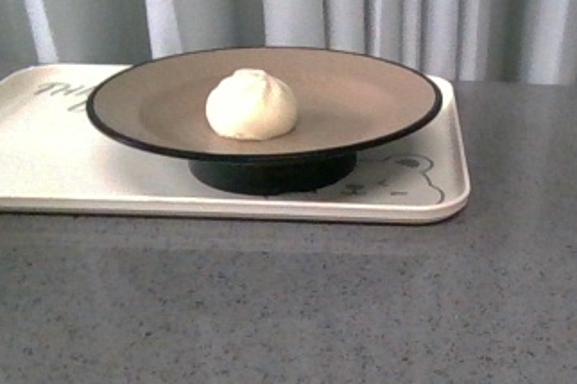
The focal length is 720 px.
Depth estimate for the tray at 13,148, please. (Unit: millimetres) 500 mm
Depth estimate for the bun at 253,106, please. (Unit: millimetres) 447 mm
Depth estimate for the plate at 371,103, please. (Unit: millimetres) 510 mm
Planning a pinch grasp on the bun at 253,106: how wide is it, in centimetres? 5.7 cm
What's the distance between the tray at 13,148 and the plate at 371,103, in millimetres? 255 mm
